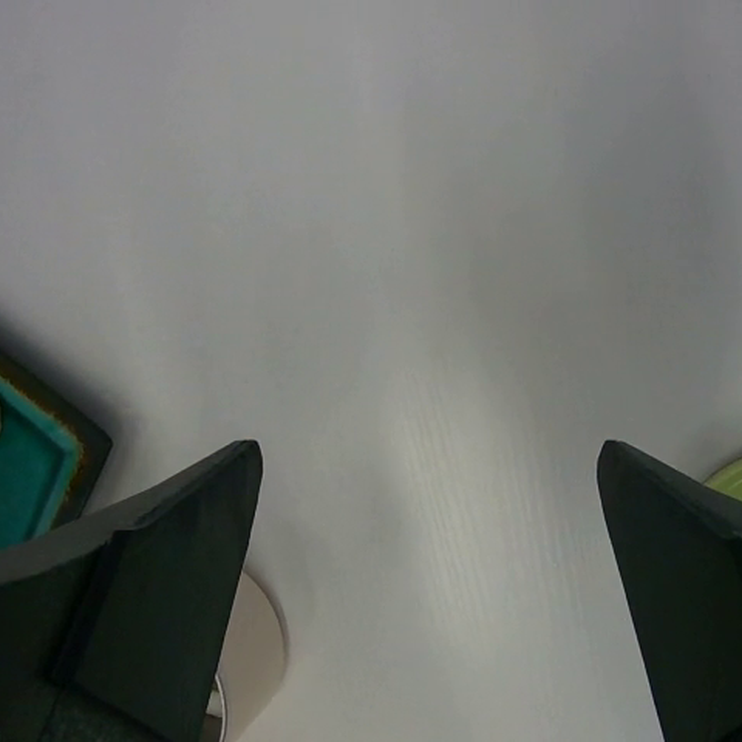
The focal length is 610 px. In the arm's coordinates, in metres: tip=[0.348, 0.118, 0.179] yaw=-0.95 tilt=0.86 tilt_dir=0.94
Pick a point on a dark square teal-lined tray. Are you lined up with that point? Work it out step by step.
Dark square teal-lined tray: at (17, 464)
Where the gripper would land, going straight down: (542, 393)
Error right in the image ≈ -0.365 m
Error up in the image ≈ -0.059 m
Image right, in the arm's axes = (cos(yaw), sin(yaw)) = (cos(-0.95), sin(-0.95)) = (0.582, -0.813)
Image up, in the arm's axes = (-sin(yaw), cos(yaw)) = (0.813, 0.582)
Move = error right * image right + error up * image up = -0.365 * (0.582, -0.813) + (-0.059) * (0.813, 0.582) = (-0.260, 0.262) m
Target = tip + move = (0.348, 0.118) + (-0.260, 0.262) = (0.088, 0.380) m
Distance to move = sqrt((-0.260)^2 + 0.262^2) = 0.369 m
Lined up (within 0.02 m)? 0.369 >= 0.02, so no
